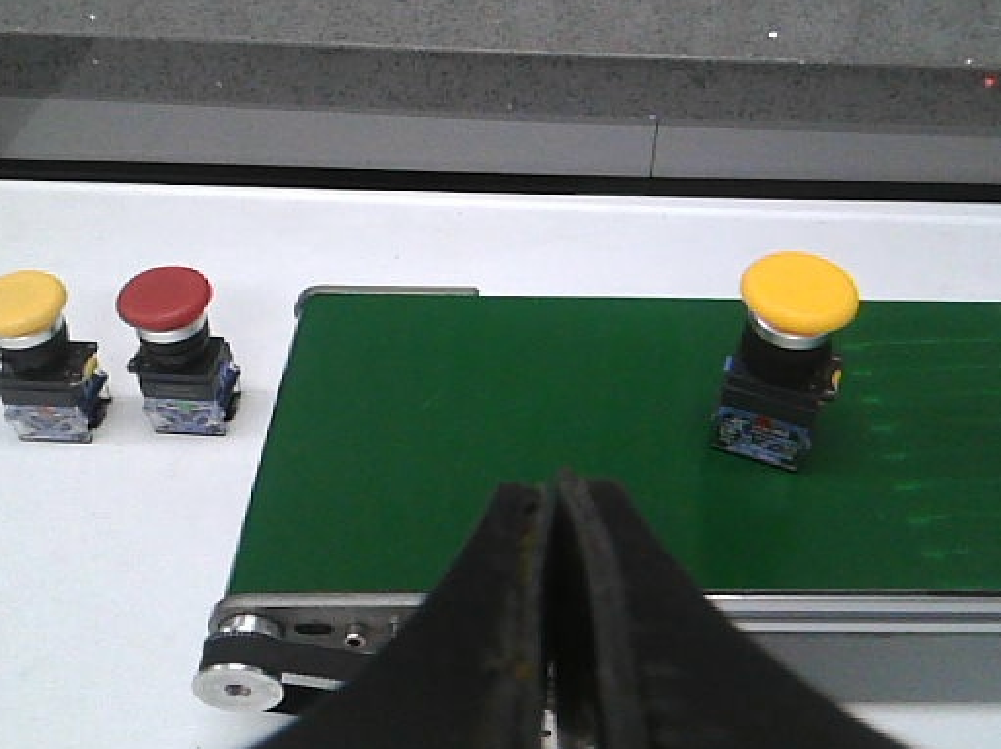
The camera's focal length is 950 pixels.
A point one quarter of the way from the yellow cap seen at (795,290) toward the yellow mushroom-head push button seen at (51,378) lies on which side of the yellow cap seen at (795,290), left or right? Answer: Left.
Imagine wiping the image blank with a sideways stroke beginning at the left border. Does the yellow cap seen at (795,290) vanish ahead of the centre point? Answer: No.
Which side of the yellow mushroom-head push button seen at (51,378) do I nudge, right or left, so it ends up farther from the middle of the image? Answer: Right.
